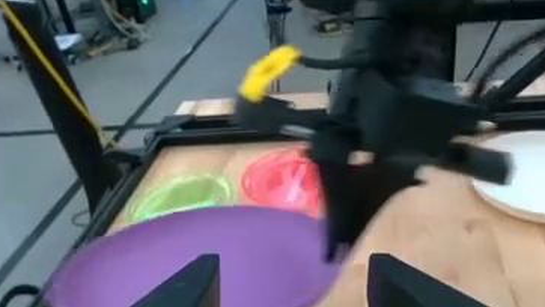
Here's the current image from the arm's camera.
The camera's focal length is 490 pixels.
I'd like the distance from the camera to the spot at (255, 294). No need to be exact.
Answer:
31 centimeters or so.
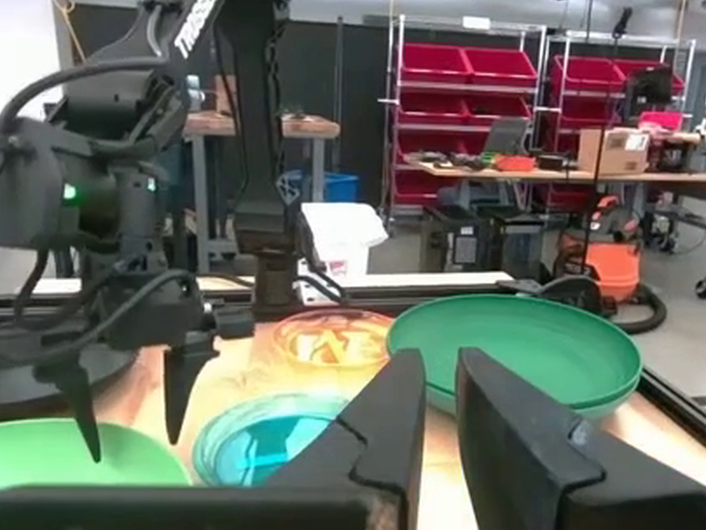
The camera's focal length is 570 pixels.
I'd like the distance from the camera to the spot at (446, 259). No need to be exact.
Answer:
275 centimeters or so.
